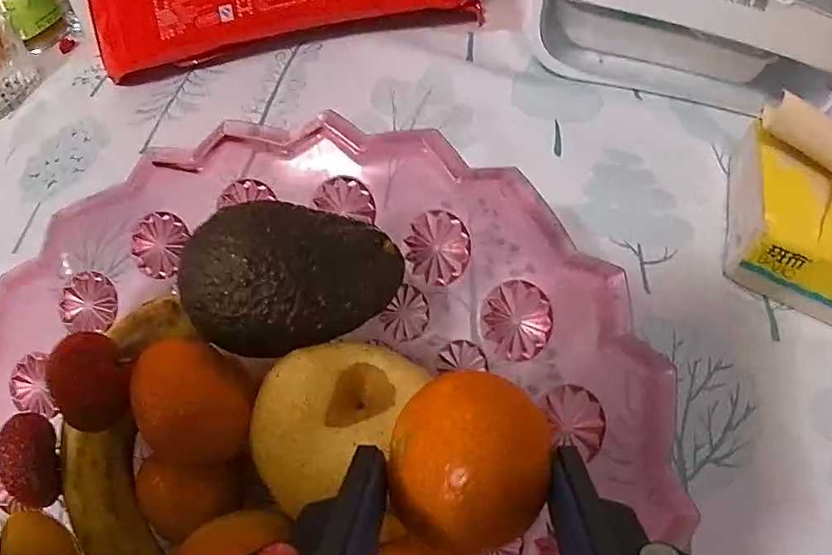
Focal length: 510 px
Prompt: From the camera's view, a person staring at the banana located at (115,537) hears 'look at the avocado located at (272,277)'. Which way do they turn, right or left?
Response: right

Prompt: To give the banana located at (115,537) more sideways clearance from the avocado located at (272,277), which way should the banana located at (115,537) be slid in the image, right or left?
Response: left

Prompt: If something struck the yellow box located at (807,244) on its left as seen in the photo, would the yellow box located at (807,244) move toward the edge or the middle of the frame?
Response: the edge

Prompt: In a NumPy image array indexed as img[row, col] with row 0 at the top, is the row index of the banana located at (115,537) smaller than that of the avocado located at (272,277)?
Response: no

